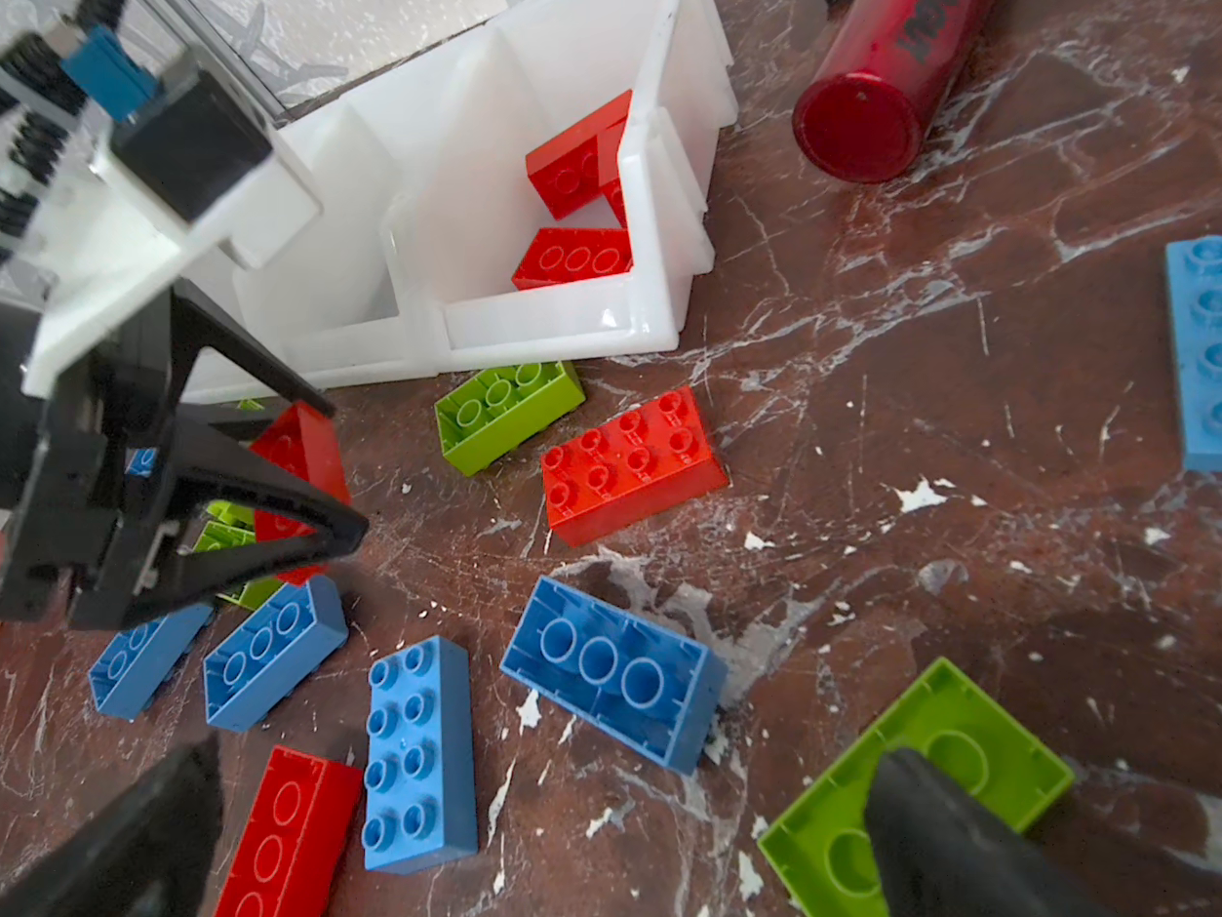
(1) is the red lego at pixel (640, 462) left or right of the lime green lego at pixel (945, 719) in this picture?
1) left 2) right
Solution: 1)
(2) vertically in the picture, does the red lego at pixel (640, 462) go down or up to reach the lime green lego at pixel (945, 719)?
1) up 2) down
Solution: 2)
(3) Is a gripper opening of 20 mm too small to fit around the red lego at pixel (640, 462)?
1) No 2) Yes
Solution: 2)
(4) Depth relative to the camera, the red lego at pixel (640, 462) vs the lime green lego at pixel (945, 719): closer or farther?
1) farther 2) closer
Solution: 1)
